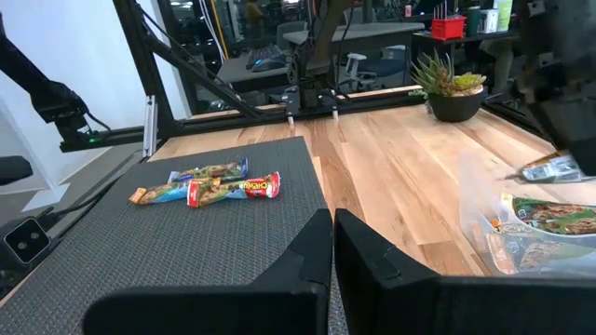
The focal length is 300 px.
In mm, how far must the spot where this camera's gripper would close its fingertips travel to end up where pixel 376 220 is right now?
270

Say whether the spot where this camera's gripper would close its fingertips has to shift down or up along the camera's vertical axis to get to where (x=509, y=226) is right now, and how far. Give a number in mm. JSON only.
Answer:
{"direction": "down", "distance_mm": 36}

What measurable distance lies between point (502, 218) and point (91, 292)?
1.401 feet

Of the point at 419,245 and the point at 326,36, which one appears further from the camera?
the point at 326,36

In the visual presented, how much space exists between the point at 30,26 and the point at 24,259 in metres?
3.304

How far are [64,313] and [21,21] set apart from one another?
3.420m

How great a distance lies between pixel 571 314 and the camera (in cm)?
3.3

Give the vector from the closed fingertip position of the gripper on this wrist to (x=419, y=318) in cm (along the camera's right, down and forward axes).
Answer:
(0.6, 0.2, -6.8)

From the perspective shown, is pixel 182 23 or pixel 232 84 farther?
pixel 182 23

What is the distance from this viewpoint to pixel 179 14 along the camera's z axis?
3.422m

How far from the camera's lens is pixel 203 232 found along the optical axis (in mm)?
380

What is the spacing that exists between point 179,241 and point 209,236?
0.129 feet

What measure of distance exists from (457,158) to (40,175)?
3577 mm

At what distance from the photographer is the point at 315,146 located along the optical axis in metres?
0.593

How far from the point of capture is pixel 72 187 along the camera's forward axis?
2.946 m

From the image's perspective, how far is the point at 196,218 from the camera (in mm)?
410

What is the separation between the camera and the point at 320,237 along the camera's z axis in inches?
3.06

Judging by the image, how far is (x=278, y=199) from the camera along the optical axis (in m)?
0.427

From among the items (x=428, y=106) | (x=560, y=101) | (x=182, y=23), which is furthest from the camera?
(x=182, y=23)

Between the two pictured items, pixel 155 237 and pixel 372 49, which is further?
pixel 372 49

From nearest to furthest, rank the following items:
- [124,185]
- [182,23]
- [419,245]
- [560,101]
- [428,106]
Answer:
1. [560,101]
2. [419,245]
3. [124,185]
4. [428,106]
5. [182,23]

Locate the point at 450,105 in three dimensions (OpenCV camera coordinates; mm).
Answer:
(291, -123, 585)

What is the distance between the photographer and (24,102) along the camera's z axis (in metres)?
2.576

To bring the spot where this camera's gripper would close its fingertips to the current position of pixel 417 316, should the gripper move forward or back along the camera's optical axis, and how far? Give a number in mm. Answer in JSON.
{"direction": "back", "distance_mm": 68}

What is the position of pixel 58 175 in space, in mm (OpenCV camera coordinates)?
(-2389, 72, 2879)

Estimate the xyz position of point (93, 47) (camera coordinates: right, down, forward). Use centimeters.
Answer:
(-216.9, -124.7, 305.6)

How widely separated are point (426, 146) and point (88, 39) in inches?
145.35
